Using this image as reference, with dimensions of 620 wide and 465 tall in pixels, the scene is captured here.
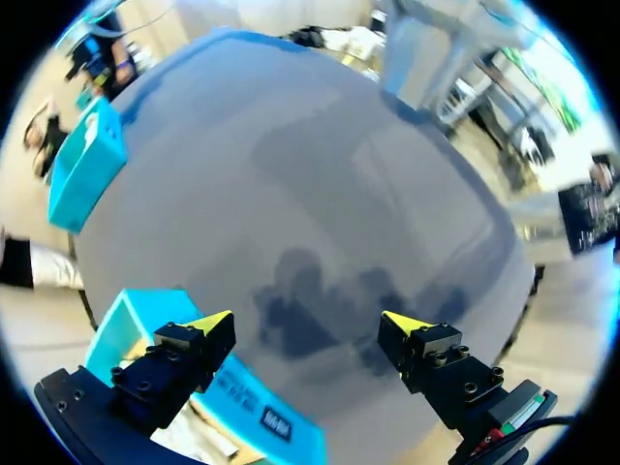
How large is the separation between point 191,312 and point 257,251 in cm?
15.0

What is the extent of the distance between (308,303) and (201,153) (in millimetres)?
357

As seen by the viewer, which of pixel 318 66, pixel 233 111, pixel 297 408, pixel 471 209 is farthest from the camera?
pixel 318 66

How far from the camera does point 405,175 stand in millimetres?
346

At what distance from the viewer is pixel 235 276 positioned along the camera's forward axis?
30.7 cm

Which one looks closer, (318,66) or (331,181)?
(331,181)

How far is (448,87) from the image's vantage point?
50.0 centimetres

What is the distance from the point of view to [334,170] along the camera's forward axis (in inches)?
13.64

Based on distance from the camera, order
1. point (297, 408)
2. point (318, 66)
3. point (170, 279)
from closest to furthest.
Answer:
point (297, 408), point (170, 279), point (318, 66)

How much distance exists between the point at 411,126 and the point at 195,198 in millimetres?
483

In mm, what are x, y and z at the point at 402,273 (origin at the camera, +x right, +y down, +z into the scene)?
(155, 60, 309)

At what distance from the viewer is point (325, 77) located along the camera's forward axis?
41.2cm

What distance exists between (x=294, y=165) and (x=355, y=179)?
0.111 metres

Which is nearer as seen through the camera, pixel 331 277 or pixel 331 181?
pixel 331 277

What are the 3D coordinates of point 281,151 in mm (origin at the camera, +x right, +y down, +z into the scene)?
(-50, -158, 355)

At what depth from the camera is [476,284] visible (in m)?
0.302

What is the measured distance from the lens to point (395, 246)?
0.318 metres

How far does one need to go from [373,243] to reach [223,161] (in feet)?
1.025

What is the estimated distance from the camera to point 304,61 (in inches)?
16.99

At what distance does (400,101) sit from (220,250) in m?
0.531

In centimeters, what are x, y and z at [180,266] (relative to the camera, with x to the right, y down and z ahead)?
(-22.5, 5.3, 30.9)

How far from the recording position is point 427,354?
6.1 centimetres

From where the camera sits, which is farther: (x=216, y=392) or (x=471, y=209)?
(x=471, y=209)
